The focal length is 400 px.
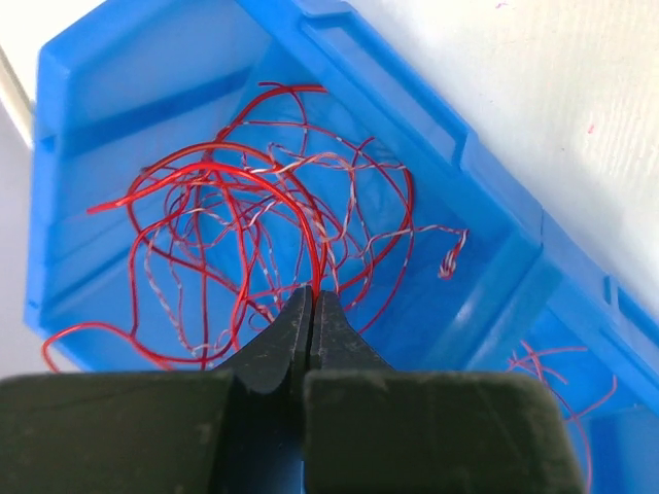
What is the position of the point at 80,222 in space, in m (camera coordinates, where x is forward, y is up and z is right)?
(0.180, 0.013, -0.113)

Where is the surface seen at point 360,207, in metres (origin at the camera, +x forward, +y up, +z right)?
(0.225, 0.025, 0.016)

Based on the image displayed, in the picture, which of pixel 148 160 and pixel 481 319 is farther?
pixel 148 160

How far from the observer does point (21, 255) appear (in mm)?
351

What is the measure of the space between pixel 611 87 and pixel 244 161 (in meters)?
0.175

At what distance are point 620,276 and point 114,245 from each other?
0.267 metres

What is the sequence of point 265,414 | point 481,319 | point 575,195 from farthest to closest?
1. point 575,195
2. point 481,319
3. point 265,414

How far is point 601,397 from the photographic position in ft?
0.725

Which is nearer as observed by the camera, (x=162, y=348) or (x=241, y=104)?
(x=241, y=104)

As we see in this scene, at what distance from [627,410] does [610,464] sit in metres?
0.031

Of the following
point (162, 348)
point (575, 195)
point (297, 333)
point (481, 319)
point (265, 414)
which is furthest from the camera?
point (162, 348)

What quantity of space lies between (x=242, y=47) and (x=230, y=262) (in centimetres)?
14.9

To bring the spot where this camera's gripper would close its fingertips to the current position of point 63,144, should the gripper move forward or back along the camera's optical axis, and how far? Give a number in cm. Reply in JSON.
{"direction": "back", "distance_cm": 1.9}

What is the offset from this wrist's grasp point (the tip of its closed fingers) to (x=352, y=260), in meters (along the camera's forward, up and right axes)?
(0.094, 0.011, 0.018)

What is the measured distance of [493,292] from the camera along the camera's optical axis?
133 millimetres

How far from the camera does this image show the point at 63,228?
172mm

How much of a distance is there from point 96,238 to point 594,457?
292mm

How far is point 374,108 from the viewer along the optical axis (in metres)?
0.136

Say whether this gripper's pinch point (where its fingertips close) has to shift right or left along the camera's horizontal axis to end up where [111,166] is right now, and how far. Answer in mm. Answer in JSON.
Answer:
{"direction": "left", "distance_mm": 85}

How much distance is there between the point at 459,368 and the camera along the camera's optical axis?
12.6cm

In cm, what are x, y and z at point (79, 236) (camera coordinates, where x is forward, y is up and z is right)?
(19.0, 0.8, -12.0)

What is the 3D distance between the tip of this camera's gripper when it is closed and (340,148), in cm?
9.3

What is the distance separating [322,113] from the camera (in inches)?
8.02

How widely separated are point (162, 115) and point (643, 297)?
0.759 ft

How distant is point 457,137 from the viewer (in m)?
0.150

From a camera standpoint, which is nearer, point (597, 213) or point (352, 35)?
point (352, 35)

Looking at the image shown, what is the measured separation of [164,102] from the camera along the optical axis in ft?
0.522
